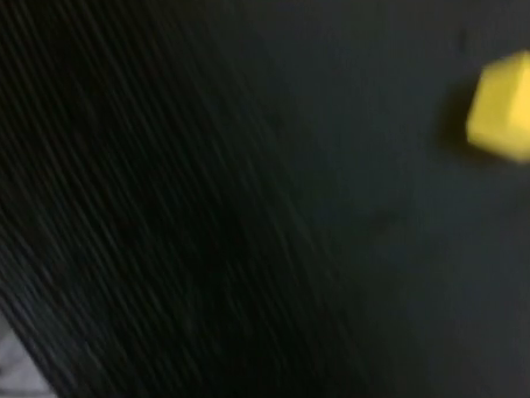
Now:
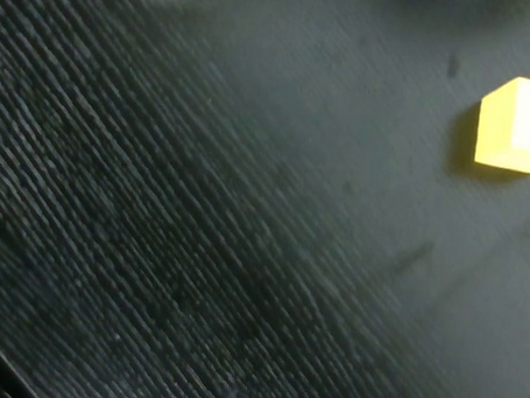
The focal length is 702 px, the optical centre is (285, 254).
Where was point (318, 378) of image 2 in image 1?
[276, 320]
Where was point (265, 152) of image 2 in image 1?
[260, 87]
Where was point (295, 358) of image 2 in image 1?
[257, 297]
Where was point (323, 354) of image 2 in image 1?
[285, 297]
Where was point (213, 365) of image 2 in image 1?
[175, 290]
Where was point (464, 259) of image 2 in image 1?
[437, 228]
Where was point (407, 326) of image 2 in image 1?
[371, 283]
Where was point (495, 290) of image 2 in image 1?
[462, 262]
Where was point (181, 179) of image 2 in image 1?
[171, 99]
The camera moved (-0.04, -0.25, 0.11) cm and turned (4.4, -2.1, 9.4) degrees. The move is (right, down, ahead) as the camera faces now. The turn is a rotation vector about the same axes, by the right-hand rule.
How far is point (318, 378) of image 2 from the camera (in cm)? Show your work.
Match in image 1: (276, 320)
Lens distortion: small
Without the rotation = (276, 320) rotated by (-4.4, 2.1, -9.4) degrees = (317, 373)
Shift in y = 373 - 378 = -5 px, too small to triangulate
Depth by eye ~ 33.5 cm
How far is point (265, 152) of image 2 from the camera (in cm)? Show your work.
Match in image 1: (260, 87)
Lens distortion: small
Without the rotation = (260, 87) rotated by (-4.4, 2.1, -9.4) degrees = (264, 147)
Shift in y = 147 - 152 = -5 px, too small to triangulate
Depth by eye ~ 33.6 cm
